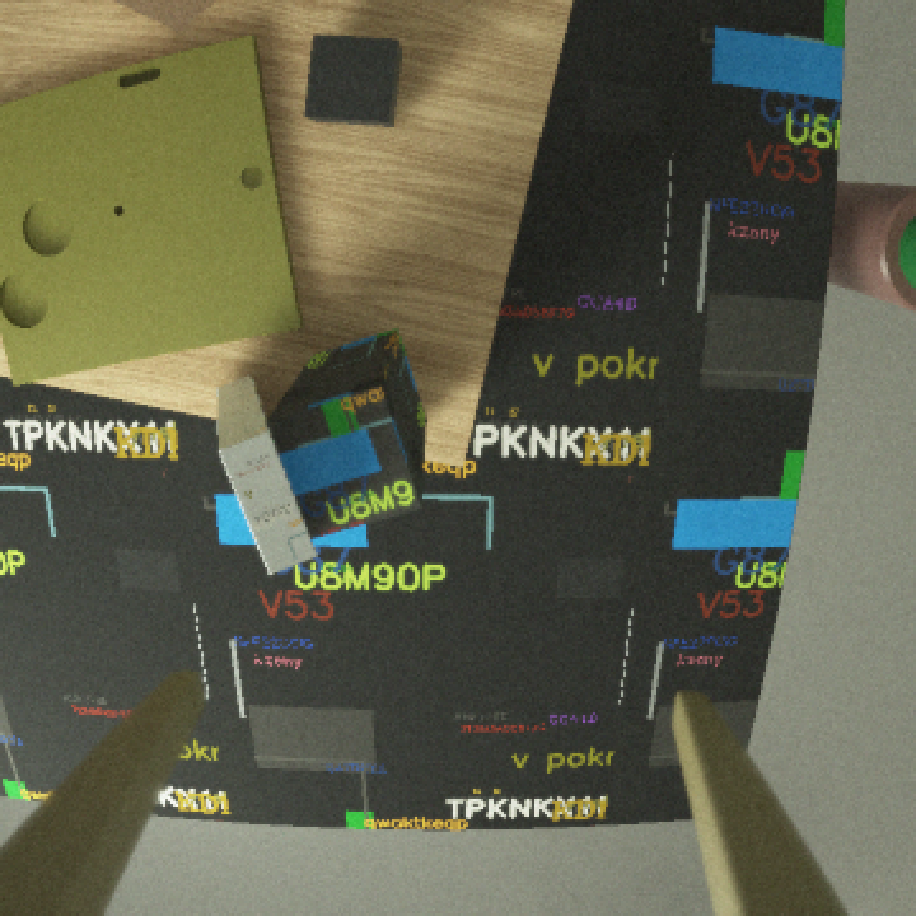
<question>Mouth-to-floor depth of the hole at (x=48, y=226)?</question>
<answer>6 millimeters</answer>
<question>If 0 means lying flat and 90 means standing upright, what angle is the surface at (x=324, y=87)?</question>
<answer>0°</answer>
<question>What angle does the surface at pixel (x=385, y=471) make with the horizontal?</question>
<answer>0°</answer>
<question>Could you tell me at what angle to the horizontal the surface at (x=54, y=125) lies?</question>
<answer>0°</answer>
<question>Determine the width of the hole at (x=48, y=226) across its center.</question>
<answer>39 millimeters</answer>
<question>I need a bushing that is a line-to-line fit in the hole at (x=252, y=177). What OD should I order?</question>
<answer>15 millimeters</answer>
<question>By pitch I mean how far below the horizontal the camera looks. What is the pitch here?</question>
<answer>71°</answer>
